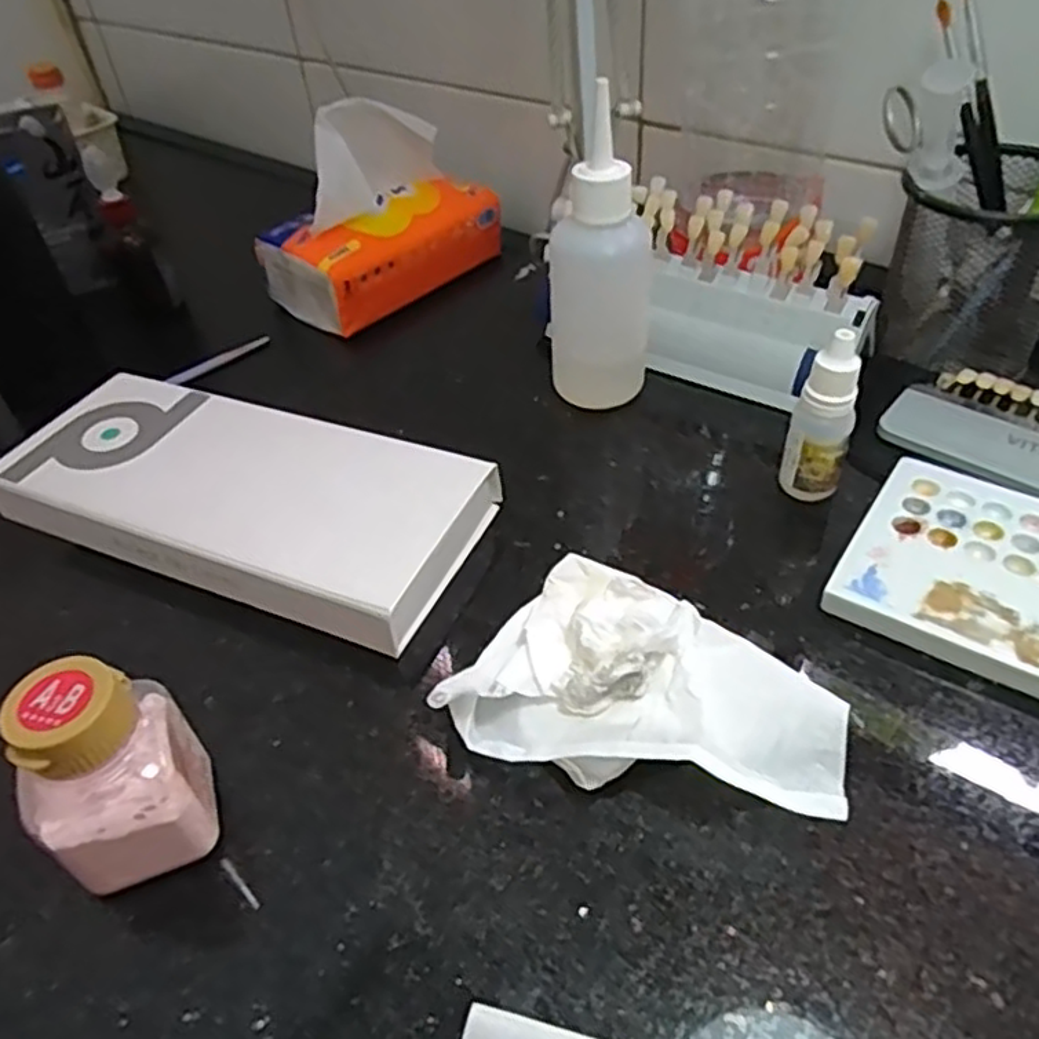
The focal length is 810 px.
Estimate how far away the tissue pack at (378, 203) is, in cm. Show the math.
Endpoints: (429, 122), (328, 334)
Actual size ≈ 18.1 cm
Size in the image = √((429 − 328)² + (334 − 122)²) = 235 px
Depth = focal length × actual size ÷ size in the image = 810 × 18.1 ÷ 235 = 62.4 cm
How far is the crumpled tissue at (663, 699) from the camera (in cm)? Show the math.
Endpoints: (436, 683), (847, 819)
Actual size ≈ 14.0 cm
Size in the image = √((847 − 436)² + (819 − 683)²) = 433 px
Depth = focal length × actual size ÷ size in the image = 810 × 14.0 ÷ 433 = 26.2 cm
